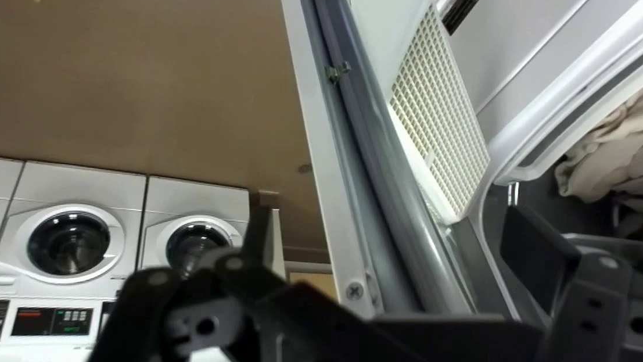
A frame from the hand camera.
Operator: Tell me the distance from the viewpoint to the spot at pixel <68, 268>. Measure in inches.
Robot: Looks like 93.2 inches.
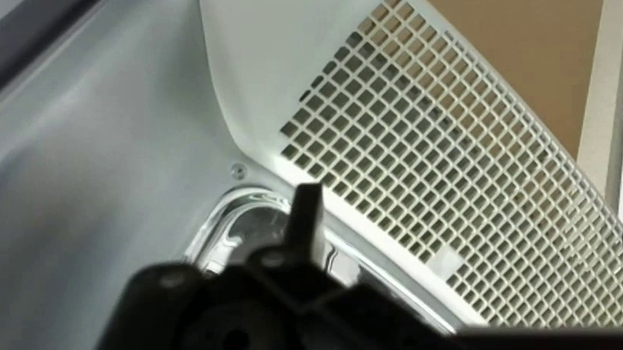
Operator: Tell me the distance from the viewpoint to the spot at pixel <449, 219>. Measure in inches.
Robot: Looks like 13.3 inches.
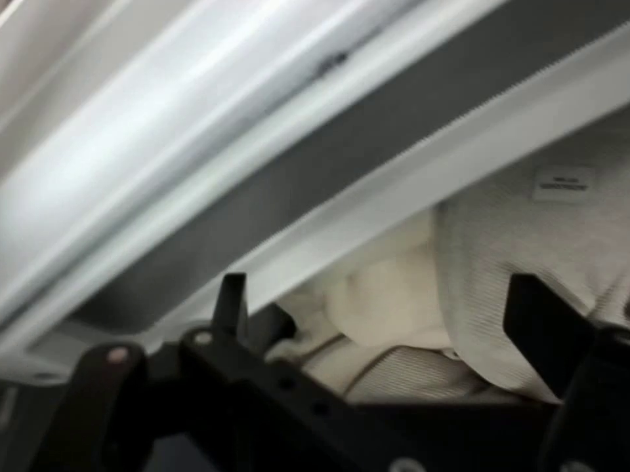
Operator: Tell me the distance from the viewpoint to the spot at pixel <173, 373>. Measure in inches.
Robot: Looks like 4.3 inches.
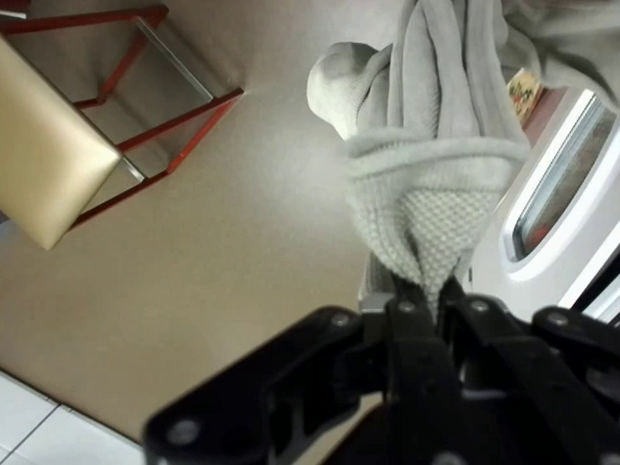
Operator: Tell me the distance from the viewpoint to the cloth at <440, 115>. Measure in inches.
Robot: Looks like 6.0 inches.
